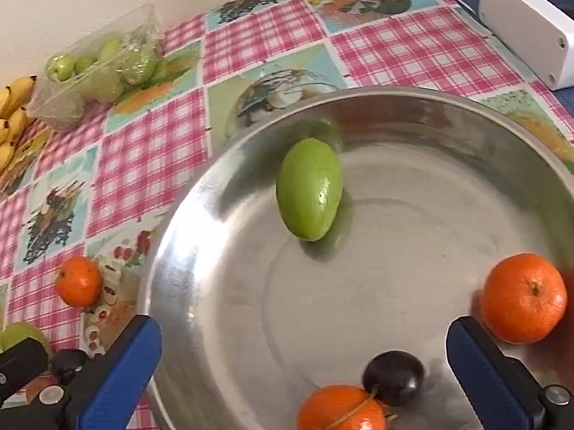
Prompt: Which would survive longer if the image were gradually cropped from the right: the green mango at (311,169) or the orange at (524,299)?
Response: the green mango

Prompt: With a depth crop keeping only points farther than some threshold, which of the orange at (524,299) or the green mango at (311,169) could be kept while the other is removed?
Response: the green mango

Prompt: If a background remover erased everything farther away than the nearer of the green mango at (311,169) and the orange at (524,299), would the green mango at (311,169) survive?
Response: no

Prompt: Which side edge of the image is the orange at (524,299) not nearer to than the green mango at (311,169), left or right?
Response: left

